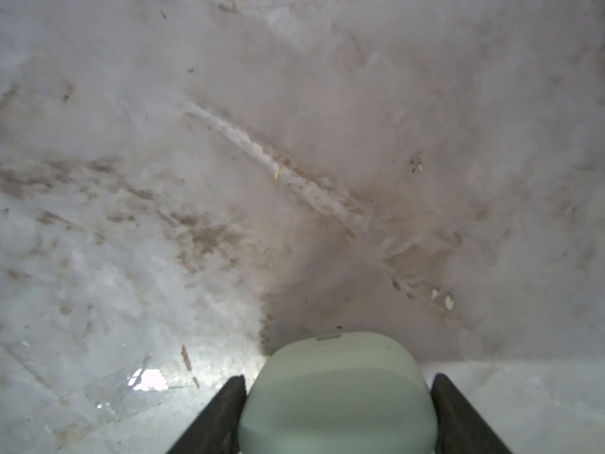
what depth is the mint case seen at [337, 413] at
around 8.2 cm

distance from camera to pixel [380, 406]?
around 7.9 cm

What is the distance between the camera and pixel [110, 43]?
around 10.0 cm

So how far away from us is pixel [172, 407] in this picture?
around 12.1 cm

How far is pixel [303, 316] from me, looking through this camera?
around 10.6 cm

